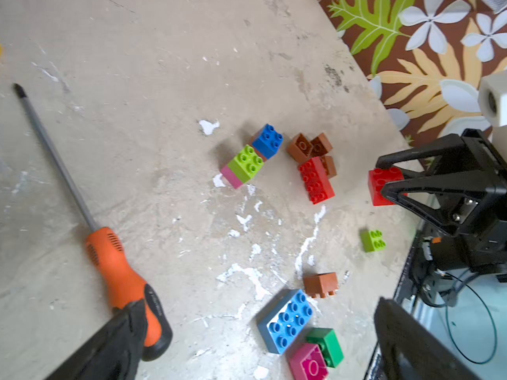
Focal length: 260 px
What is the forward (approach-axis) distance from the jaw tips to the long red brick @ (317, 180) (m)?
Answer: 0.290 m
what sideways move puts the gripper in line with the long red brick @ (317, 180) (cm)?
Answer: 8.1 cm to the right
